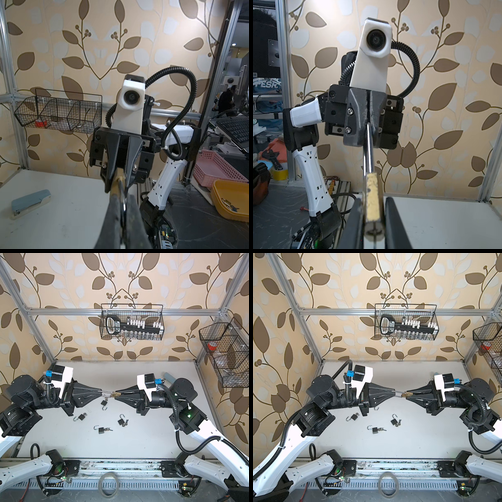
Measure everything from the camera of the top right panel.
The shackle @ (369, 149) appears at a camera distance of 120 millimeters.
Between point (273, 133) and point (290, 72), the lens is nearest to point (290, 72).
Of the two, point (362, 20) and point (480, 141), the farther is point (480, 141).
